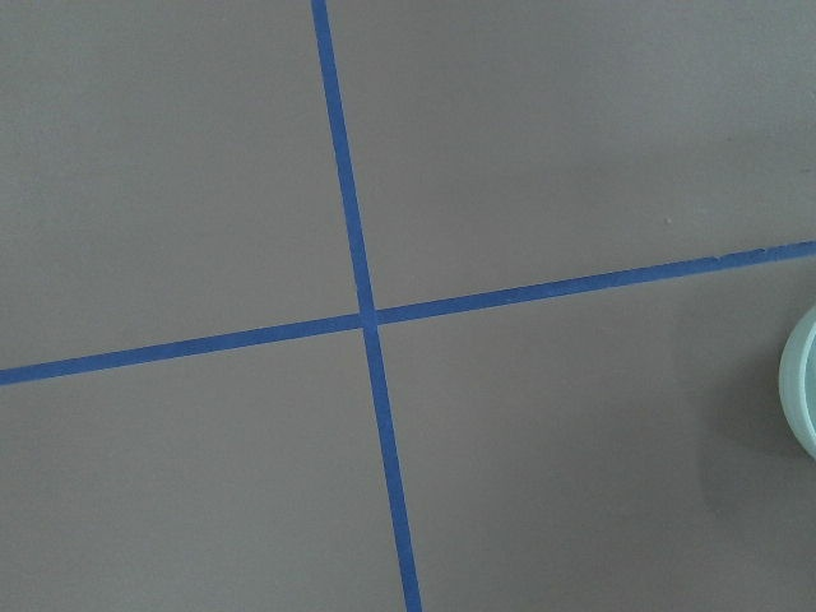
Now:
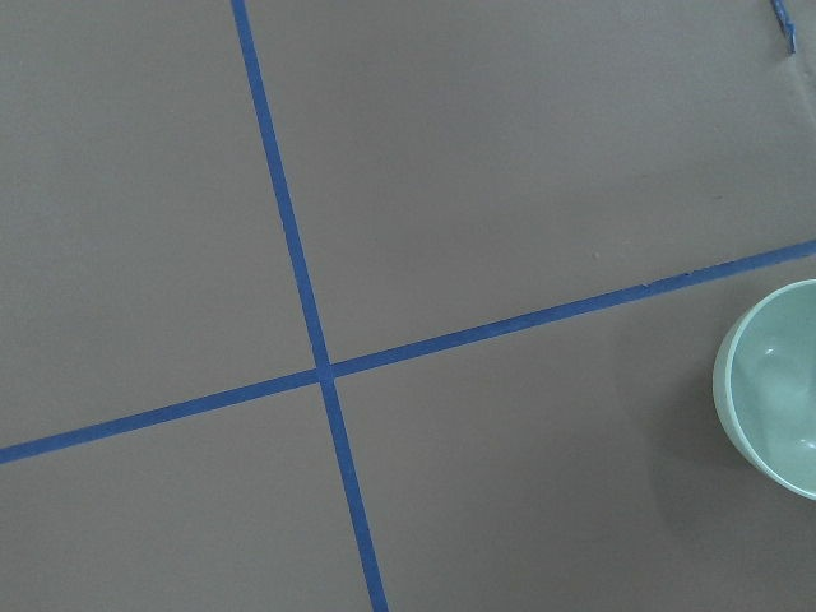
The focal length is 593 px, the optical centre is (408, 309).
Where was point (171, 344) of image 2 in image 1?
[209, 274]
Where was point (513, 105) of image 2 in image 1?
[595, 47]
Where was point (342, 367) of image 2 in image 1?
[387, 315]
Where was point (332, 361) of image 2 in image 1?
[377, 307]
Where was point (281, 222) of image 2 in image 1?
[334, 153]
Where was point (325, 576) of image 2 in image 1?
[352, 527]
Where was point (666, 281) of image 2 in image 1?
[739, 255]
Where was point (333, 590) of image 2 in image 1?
[359, 541]
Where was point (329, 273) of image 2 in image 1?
[381, 213]
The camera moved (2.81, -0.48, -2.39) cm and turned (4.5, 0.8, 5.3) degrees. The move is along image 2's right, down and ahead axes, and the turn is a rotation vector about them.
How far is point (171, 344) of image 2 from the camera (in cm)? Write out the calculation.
In image 1: (209, 274)
Lens distortion: small
Corrected for the turn = (209, 274) rotated by (-4.5, -0.8, -5.3) degrees = (200, 339)
Disparity in x = 200 - 171 = 29 px
Pixels from centre = 200 - 408 = -208 px
Depth = (focal length * move right - pixels from centre * move ahead) / disparity = (593 * 2.81 - (-208) * (-2.39)) / 29 = (1666.33 - 497.12) / 29 = 1169.21 / 29 = 40.3 cm
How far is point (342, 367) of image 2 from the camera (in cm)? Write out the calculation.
In image 1: (387, 315)
Lens distortion: small
Corrected for the turn = (387, 315) rotated by (-4.5, -0.8, -5.3) degrees = (381, 364)
Disparity in x = 381 - 342 = 39 px
Pixels from centre = 381 - 408 = -27 px
Depth = (focal length * move right - pixels from centre * move ahead) / disparity = (593 * 2.81 - (-27) * (-2.39)) / 39 = (1666.33 - 64.53) / 39 = 1601.8 / 39 = 41.1 cm
